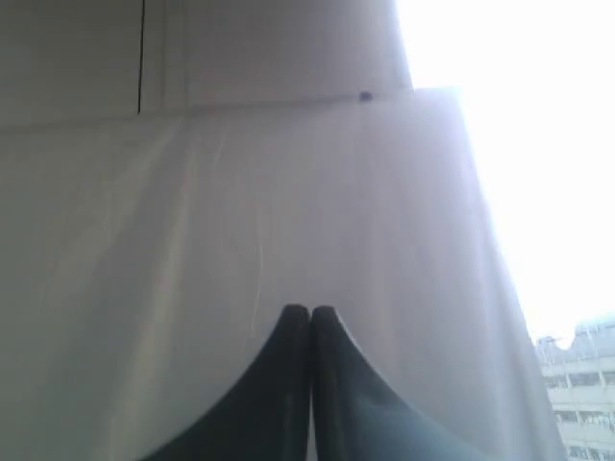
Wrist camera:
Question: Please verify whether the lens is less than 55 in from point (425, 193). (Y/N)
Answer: Y.

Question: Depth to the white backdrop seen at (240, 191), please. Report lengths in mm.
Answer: 707 mm.

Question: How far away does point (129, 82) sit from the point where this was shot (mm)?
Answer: 757 mm.

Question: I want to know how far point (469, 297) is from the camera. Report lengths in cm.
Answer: 64.1 cm.

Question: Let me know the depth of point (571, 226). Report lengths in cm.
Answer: 63.8 cm.

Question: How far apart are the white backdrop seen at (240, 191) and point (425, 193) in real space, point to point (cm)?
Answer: 27.3 cm.

